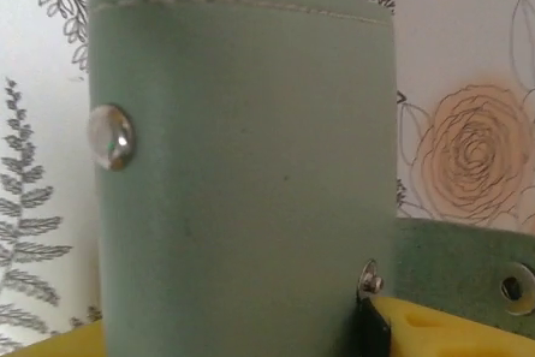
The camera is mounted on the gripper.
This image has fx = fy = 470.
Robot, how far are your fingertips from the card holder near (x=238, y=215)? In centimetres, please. Around 4 centimetres, I'd say.
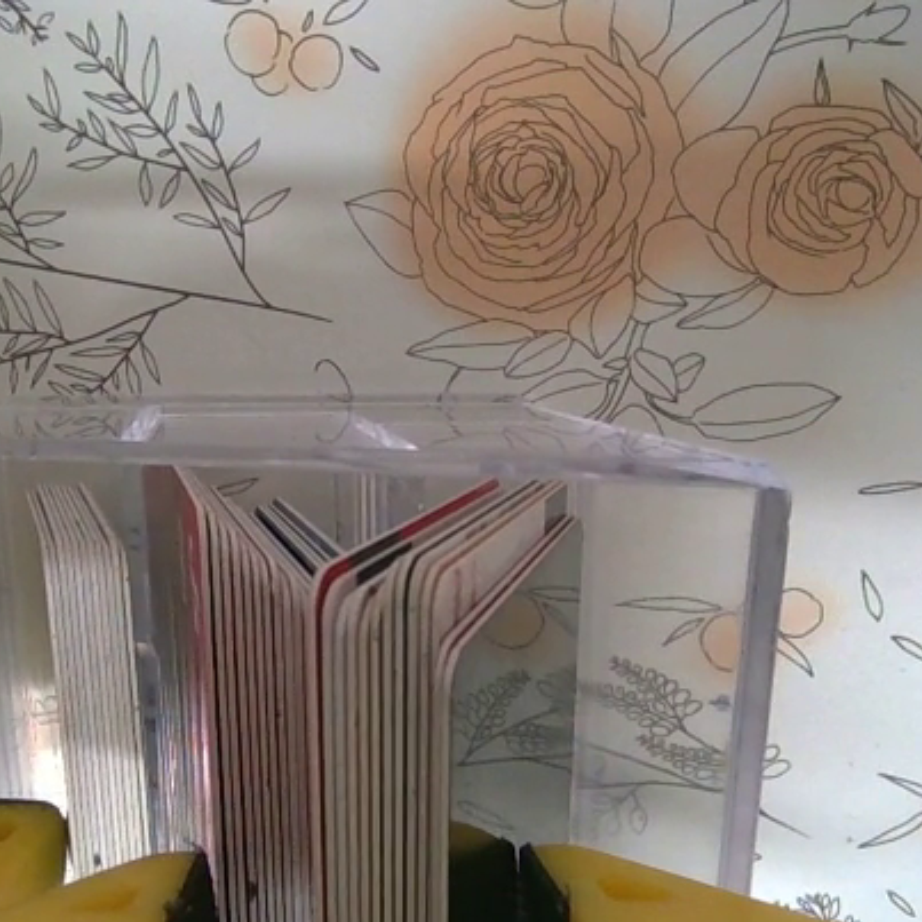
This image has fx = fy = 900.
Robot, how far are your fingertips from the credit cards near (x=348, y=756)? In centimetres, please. Around 2 centimetres, I'd say.
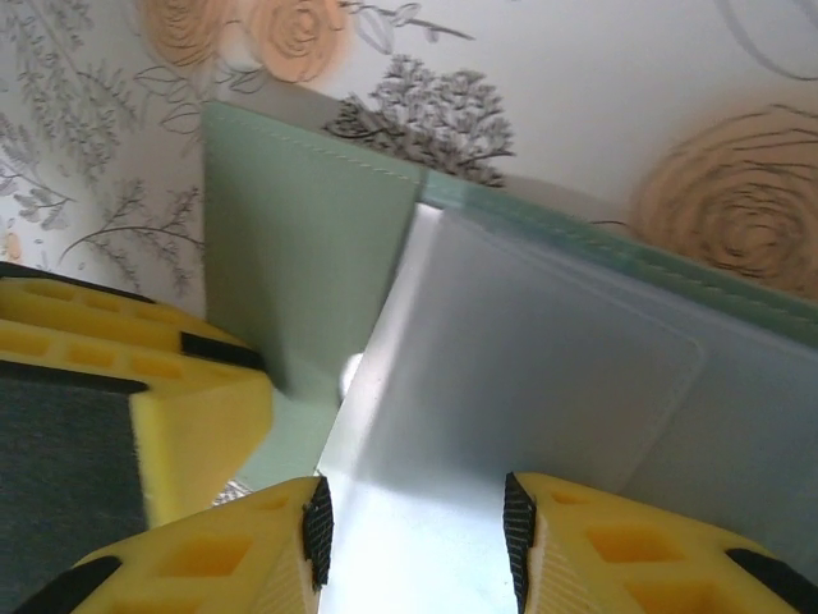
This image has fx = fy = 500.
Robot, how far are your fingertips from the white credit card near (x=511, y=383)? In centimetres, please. Around 3 centimetres, I'd say.
